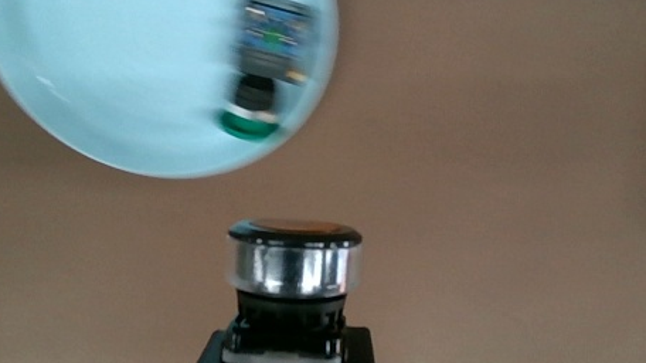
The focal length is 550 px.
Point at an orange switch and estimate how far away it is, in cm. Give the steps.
Location: (295, 263)
Edge pixels: (233, 259), (357, 262)
Apparent size = sqrt((357 - 233)^2 + (262 - 259)^2) = 124 px
Physical size: about 3.1 cm
Distance from the camera = focal length * physical size / apparent size = 550 * 3.1 / 124 = 13.8 cm
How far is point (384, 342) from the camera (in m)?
0.45
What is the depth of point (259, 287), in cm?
13.1
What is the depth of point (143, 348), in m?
0.43
